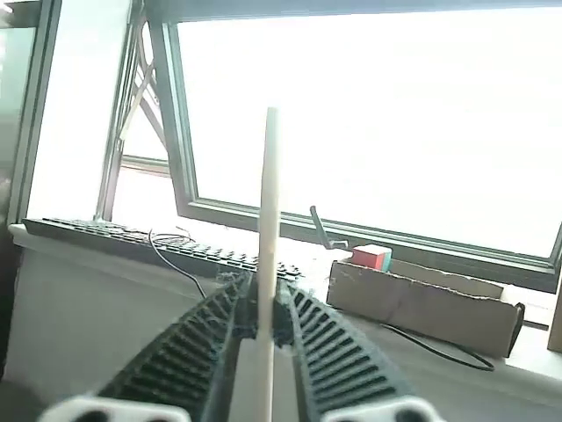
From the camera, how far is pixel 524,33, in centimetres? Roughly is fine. 57 cm
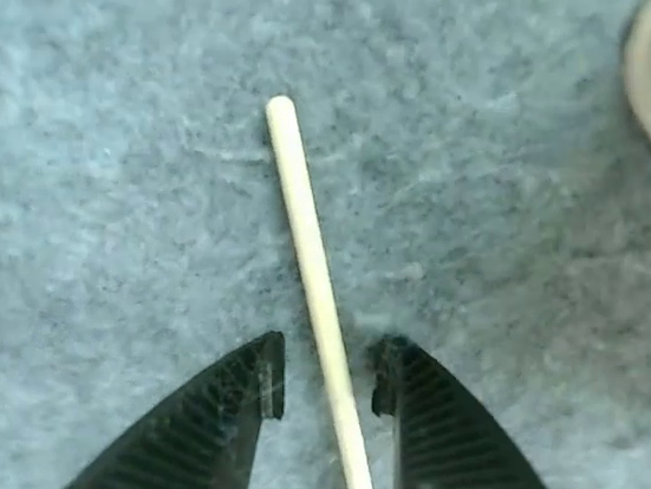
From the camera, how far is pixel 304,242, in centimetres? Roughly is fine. 11 cm
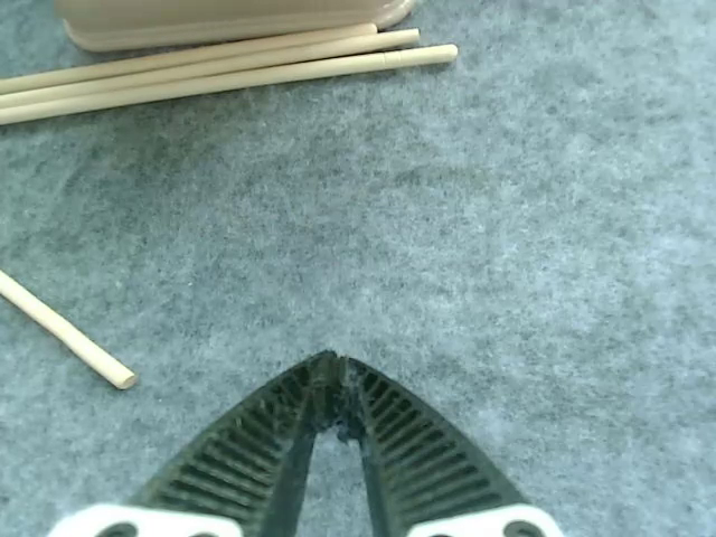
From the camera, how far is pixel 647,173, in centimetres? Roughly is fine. 16 cm
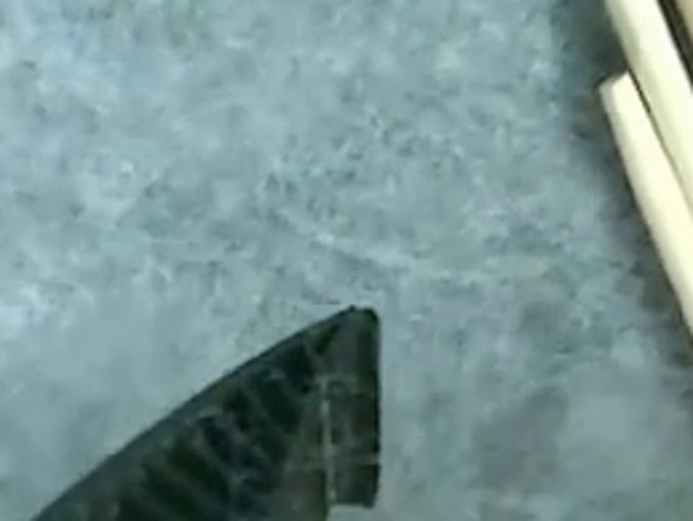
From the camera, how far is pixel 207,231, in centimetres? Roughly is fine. 14 cm
